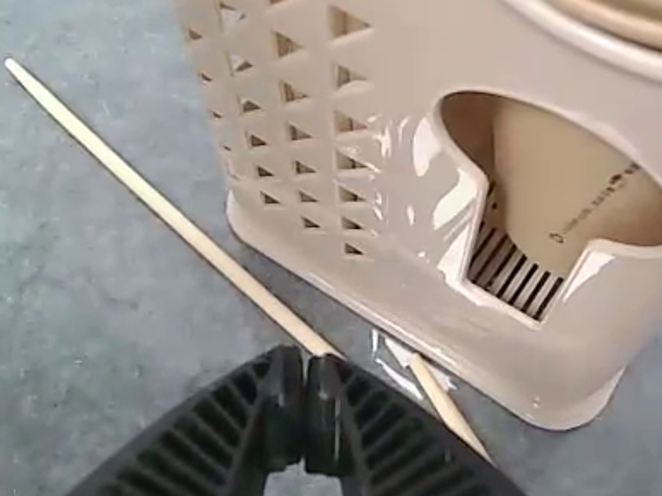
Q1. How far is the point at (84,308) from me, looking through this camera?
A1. Depth: 26.3 cm.

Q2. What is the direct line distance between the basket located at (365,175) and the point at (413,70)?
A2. Around 4.7 cm.

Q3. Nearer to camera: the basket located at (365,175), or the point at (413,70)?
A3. Pretty sure it's the point at (413,70).

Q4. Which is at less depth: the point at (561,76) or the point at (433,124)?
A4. I'd say the point at (561,76).

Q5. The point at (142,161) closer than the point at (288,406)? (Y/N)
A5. N

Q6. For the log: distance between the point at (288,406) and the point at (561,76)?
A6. They're about 6.6 cm apart.

